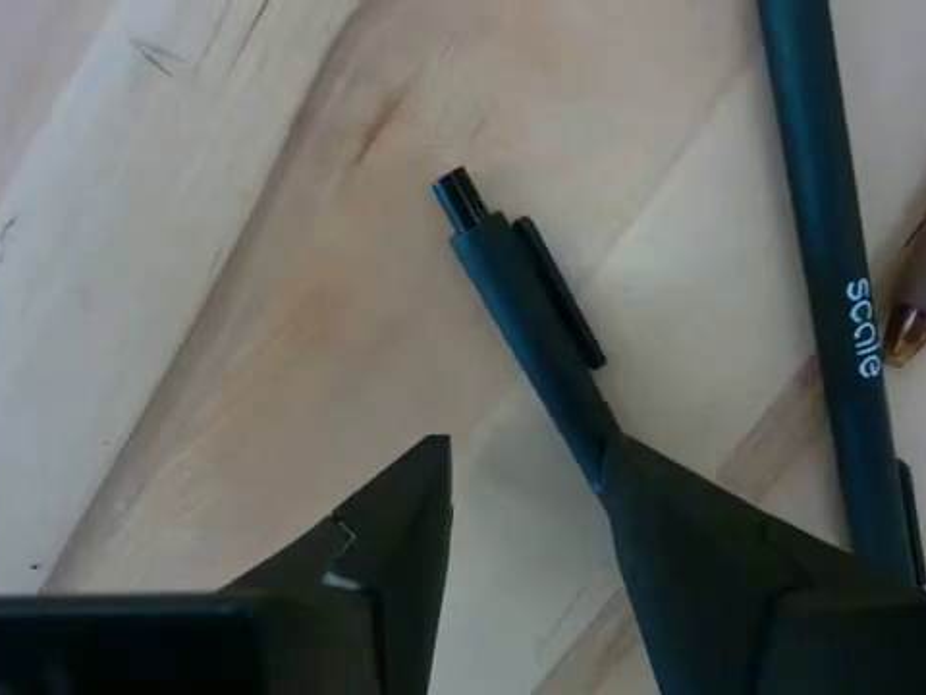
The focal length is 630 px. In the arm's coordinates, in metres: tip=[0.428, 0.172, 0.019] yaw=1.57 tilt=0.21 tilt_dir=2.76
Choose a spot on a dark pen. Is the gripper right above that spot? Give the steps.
Dark pen: pixel (523, 317)
Spot straight below the gripper: (522, 446)
Gap right in the image ≈ -0.001 m
Gap up in the image ≈ 0.026 m
Image right, in the arm's axes = (cos(yaw), sin(yaw)) = (cos(1.57), sin(1.57)) = (0.001, 1.000)
Image up, in the arm's axes = (-sin(yaw), cos(yaw)) = (-1.000, 0.001)
Move = gap right × image right + gap up × image up = -0.001 × (0.001, 1.000) + 0.026 × (-1.000, 0.001) = (-0.026, -0.001) m
Target = tip + move = (0.428, 0.172) + (-0.026, -0.001) = (0.402, 0.171) m
Length of the move = √((-0.026)² + (-0.001)²) = 0.026 m
Lined up (within 0.02 m)? 0.026 ≥ 0.02, so no
